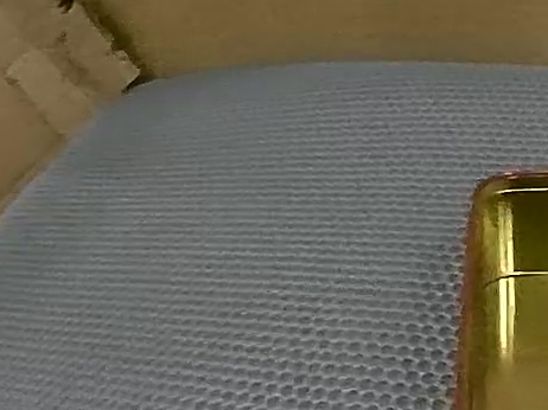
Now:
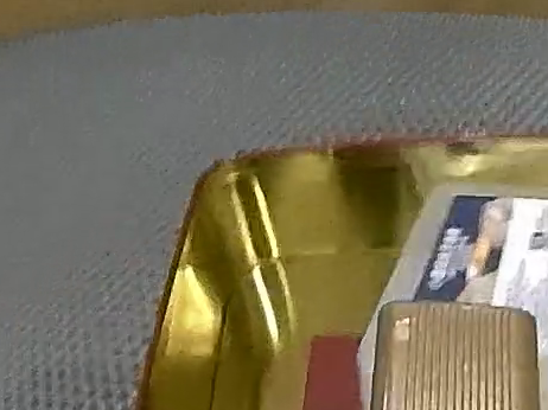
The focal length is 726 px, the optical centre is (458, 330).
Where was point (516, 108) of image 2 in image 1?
out of view
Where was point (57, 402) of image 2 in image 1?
[303, 392]
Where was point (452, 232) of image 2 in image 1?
out of view
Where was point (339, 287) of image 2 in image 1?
out of view
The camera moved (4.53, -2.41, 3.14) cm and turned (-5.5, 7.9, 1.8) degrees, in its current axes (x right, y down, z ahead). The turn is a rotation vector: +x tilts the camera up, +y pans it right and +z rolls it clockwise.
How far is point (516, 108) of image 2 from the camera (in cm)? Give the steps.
Match in image 1: out of view, so can't triangulate
Depth by eye ≈ 31.1 cm
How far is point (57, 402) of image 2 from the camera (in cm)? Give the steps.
Match in image 1: (303, 392)
Lens distortion: too large to triangulate
Depth by eye ≈ 21.9 cm
